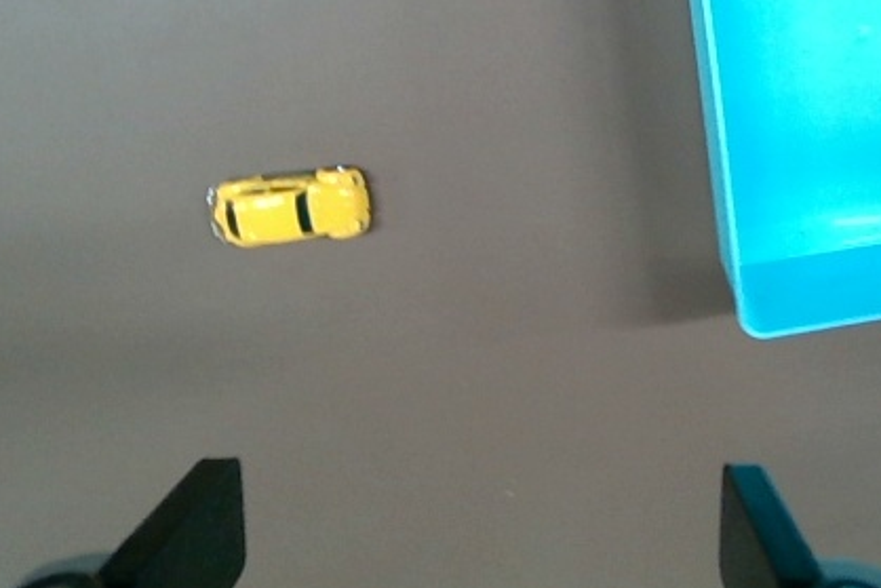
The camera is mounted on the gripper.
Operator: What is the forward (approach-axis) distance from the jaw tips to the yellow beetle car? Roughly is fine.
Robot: 38 centimeters
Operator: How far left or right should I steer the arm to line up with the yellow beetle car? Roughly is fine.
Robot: Left: 16 centimeters
